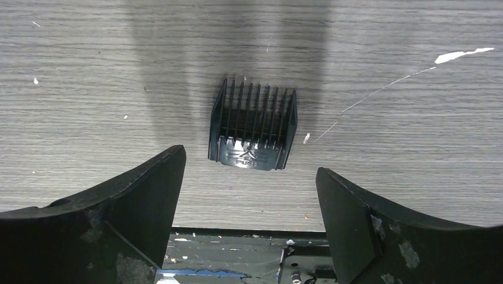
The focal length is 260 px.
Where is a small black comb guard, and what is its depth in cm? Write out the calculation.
Position in the image: (254, 113)
Opposite edges: (211, 119), (295, 133)
Size in pixels = √((295 - 211)² + (133 - 119)²) = 85 px
Real size ≈ 4.9 cm
Distance = focal length · real size / size in pixels = 260 · 4.9 / 85 = 15.0 cm
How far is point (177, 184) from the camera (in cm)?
14.2
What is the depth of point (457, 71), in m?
0.134
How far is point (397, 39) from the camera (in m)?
0.125
